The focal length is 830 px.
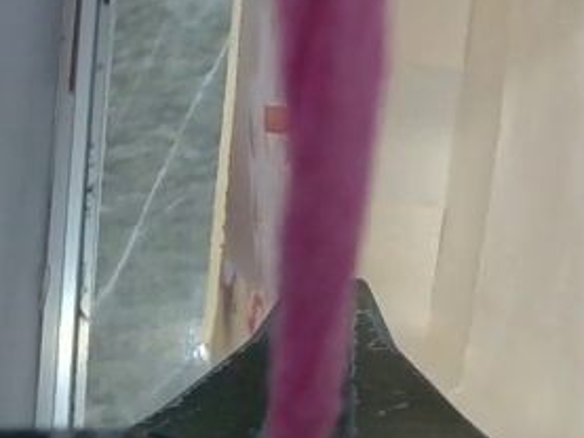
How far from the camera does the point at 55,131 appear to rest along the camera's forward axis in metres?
0.57

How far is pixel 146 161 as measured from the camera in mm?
531

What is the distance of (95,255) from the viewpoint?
522mm

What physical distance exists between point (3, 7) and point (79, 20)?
0.10 m

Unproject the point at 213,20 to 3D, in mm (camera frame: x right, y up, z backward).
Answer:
(-51, 132, -551)

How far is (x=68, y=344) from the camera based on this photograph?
0.53 meters

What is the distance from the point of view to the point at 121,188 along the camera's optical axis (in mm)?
528

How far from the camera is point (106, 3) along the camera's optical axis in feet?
1.89

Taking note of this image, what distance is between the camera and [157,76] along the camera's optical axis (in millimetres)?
544

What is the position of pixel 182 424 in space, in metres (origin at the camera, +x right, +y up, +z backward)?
(-0.011, -0.020, -0.083)

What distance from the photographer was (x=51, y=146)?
574mm

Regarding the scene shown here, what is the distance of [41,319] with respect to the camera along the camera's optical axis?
1.809 ft

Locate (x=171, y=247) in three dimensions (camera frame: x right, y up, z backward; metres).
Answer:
(-0.073, -0.017, -0.518)
